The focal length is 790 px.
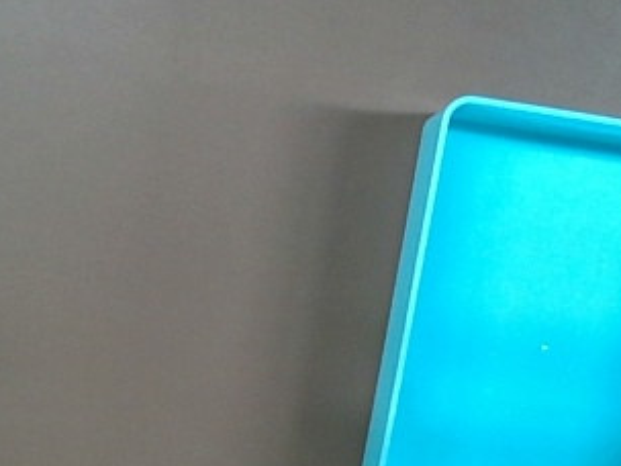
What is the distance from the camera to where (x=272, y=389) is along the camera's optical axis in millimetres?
558

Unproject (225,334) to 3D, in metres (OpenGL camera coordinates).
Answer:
(-0.060, -0.071, -0.550)

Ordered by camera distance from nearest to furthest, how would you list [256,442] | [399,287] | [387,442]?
1. [387,442]
2. [399,287]
3. [256,442]

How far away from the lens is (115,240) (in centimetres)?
53.6

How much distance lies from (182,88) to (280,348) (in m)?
0.19

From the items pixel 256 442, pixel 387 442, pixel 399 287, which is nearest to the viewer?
pixel 387 442

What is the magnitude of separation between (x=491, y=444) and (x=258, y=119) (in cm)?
28.5

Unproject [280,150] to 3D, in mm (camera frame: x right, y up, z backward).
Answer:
(-20, 55, -532)

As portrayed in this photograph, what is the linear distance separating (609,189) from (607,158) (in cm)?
2.1

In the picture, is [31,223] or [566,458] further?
[566,458]

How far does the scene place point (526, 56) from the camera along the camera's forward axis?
530mm

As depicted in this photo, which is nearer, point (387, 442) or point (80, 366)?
point (387, 442)

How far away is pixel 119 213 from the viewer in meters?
0.53

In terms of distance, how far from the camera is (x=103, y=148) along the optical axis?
20.70 inches

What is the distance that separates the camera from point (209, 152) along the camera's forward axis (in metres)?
0.53

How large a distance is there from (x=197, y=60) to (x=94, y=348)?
0.690 feet

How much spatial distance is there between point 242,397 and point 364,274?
0.12m

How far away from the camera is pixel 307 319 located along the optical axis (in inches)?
21.70

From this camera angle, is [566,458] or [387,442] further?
[566,458]

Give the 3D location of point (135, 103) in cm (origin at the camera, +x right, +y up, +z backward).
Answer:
(-11.6, 8.6, -52.2)

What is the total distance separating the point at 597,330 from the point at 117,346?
0.34 meters

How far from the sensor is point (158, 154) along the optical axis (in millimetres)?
528

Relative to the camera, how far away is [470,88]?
20.94 inches
